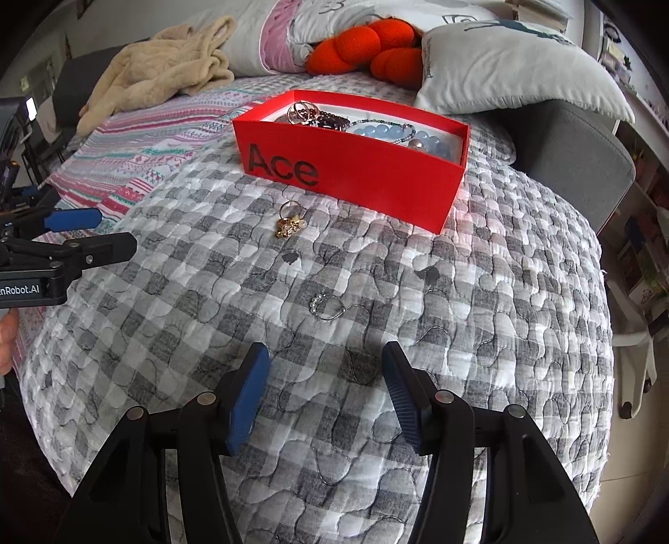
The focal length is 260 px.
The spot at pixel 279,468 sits 9 cm from the camera.
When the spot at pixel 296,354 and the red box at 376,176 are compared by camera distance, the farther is the red box at 376,176.
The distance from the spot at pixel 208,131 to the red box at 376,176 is 41 cm.
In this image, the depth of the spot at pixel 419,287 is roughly 15 cm.
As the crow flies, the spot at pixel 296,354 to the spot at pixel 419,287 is 8 cm.
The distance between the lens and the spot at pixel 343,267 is 15 cm.
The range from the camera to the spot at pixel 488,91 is 25 cm.
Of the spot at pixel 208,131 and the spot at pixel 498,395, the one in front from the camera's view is the spot at pixel 498,395.
